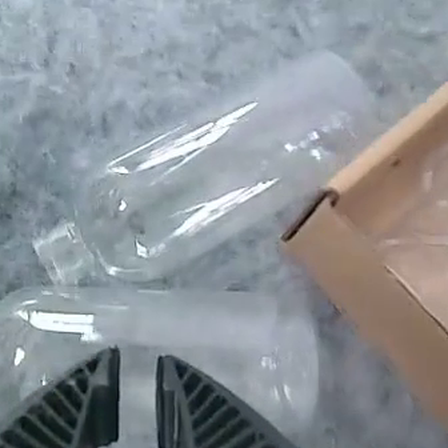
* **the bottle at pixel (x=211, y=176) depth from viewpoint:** 9.0 inches
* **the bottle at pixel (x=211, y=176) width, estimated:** 1.9 inches
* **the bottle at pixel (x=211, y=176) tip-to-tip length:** 5.8 inches
